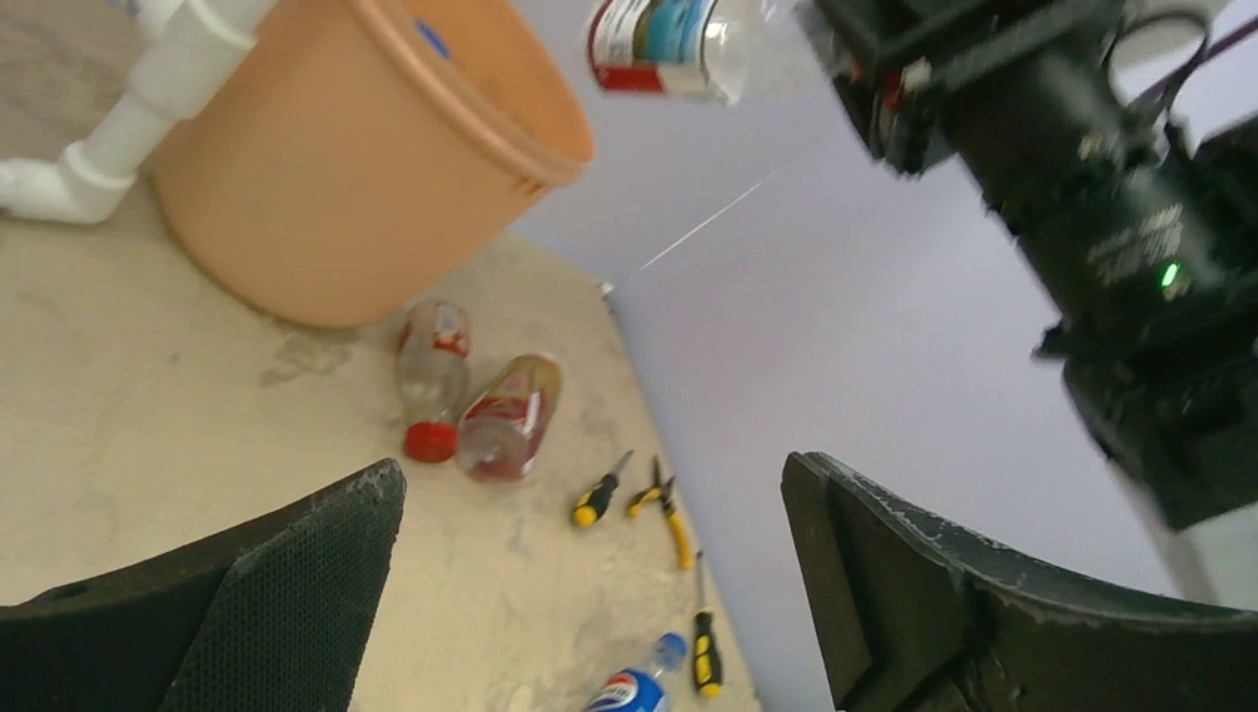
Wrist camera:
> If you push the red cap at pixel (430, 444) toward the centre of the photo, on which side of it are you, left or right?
Left
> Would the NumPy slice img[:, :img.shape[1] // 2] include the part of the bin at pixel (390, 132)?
Yes
